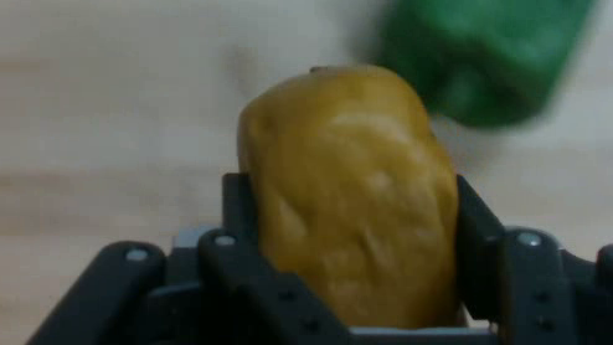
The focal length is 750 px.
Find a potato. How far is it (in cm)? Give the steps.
Position in the image: (354, 192)
Endpoints: (255, 197), (457, 197)
Size in the image = 457 − 255 = 202 px
Real size ≈ 4.1 cm
Distance = focal length × real size / size in the image = 750 × 4.1 / 202 = 15.2 cm
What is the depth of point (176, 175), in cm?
30.2
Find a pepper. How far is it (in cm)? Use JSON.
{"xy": [498, 1], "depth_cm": 25.1}
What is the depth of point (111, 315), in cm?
11.2
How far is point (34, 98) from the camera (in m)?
0.313
